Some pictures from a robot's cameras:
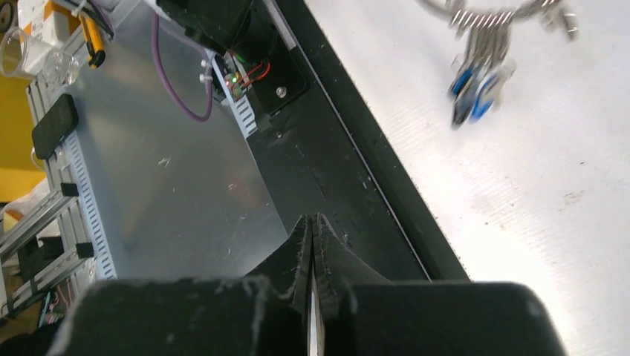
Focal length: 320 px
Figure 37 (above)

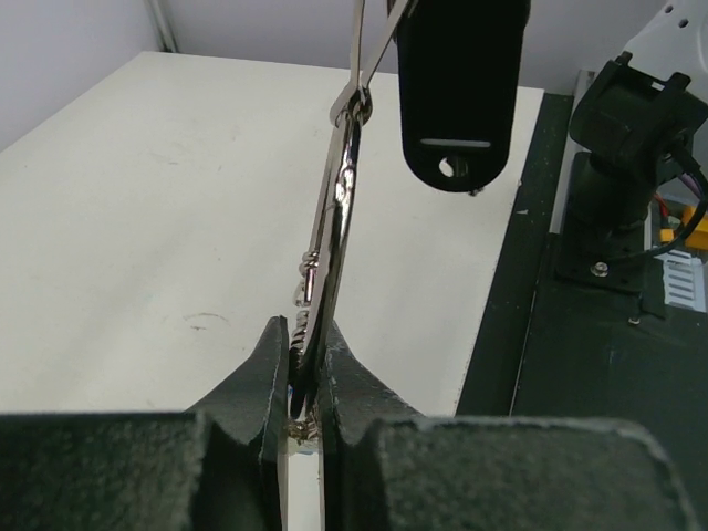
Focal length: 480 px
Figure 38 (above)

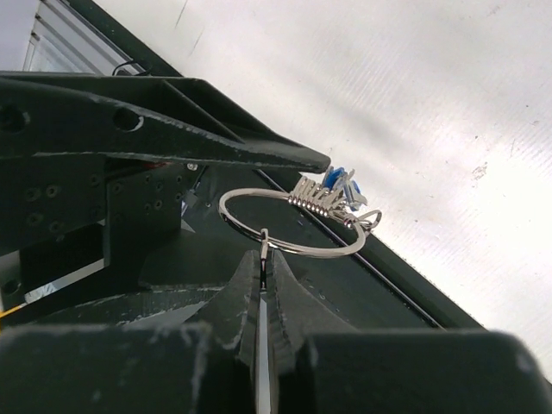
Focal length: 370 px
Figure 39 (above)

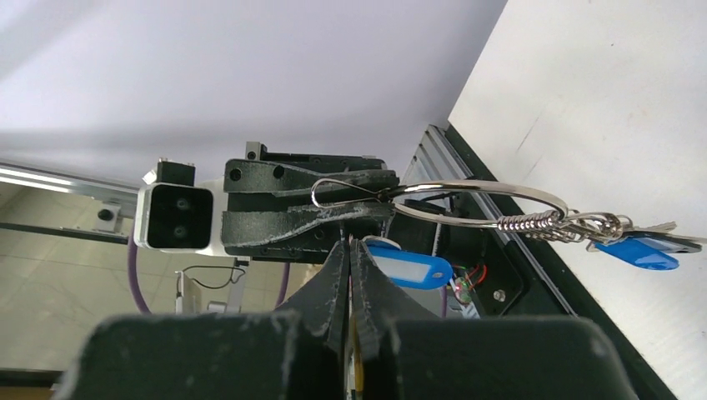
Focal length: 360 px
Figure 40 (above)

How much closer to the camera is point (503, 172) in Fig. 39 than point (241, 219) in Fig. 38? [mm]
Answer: 175 mm.
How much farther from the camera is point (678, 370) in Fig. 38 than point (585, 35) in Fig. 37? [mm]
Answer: 81 mm.
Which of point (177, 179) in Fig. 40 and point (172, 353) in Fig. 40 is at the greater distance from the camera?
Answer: Point (177, 179) in Fig. 40.
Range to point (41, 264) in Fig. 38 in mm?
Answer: 492 mm.
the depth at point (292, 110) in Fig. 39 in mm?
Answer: 426 mm.
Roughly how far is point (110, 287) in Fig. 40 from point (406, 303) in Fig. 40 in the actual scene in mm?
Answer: 3171 mm.
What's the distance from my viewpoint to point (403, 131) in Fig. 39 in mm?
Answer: 377 mm.
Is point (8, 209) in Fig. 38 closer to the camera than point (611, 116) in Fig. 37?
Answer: No.
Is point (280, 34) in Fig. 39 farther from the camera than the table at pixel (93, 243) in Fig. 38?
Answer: No.
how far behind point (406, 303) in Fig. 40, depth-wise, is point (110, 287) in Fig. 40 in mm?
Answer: 2538 mm.
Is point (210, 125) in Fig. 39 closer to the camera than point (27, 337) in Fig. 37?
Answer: Yes.
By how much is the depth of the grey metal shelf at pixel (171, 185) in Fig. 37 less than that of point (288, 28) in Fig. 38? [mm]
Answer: 302 mm.
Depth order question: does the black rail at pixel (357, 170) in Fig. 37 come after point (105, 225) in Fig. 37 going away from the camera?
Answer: No.
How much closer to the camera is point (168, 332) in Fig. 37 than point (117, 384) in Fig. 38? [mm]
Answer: 357 mm.
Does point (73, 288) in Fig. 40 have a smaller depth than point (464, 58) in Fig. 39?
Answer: No.
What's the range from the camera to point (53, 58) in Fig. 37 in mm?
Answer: 680 mm.
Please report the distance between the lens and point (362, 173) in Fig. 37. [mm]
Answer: 374 mm.
